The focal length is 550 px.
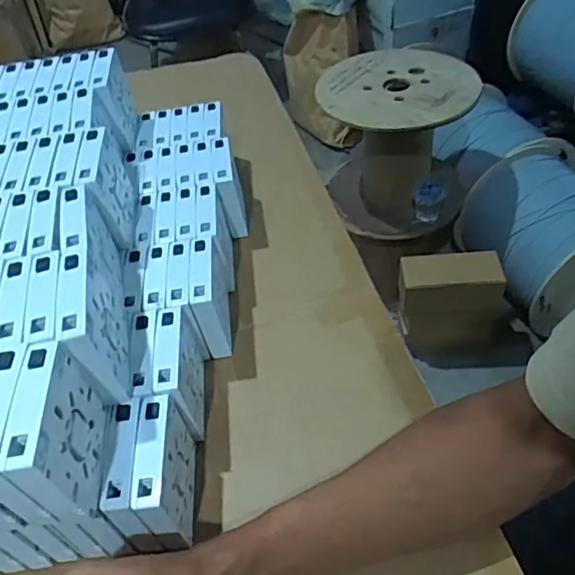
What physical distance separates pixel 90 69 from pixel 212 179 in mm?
188

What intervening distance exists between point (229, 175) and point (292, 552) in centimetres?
39.4

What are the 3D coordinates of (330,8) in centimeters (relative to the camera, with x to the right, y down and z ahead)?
(14.6, -94.4, 184.6)

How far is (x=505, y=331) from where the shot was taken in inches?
51.49

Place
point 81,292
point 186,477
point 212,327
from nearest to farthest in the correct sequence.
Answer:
1. point 81,292
2. point 186,477
3. point 212,327

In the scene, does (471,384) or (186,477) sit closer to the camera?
(186,477)

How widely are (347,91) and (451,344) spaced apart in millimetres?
632

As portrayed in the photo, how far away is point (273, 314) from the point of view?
0.574 meters

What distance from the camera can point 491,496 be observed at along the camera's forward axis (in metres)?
0.366

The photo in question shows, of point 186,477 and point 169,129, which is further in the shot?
point 169,129

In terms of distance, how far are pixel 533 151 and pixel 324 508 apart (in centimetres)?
126.7

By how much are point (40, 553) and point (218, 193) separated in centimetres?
37.6

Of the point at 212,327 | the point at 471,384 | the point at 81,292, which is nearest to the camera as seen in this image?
the point at 81,292

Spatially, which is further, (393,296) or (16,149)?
(393,296)

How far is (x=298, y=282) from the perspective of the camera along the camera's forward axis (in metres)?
0.599

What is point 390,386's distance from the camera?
1.639 feet

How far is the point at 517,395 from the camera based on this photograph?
38.1 cm

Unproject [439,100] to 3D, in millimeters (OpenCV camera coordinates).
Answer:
(310, -382, 1116)

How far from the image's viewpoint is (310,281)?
59.8cm

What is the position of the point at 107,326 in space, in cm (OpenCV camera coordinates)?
(-13.5, 2.9, 41.1)

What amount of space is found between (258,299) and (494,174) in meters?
0.967

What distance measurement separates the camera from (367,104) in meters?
1.113

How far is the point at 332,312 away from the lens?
1.849ft
